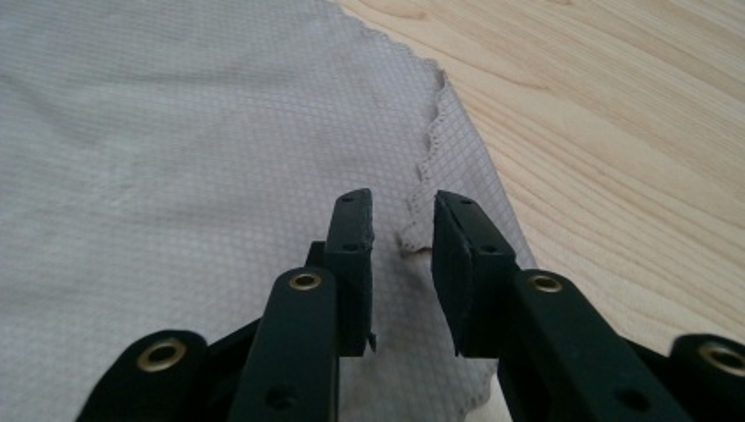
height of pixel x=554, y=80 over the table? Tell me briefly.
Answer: Pixel x=554, y=80 is 0.0 centimetres above the table.
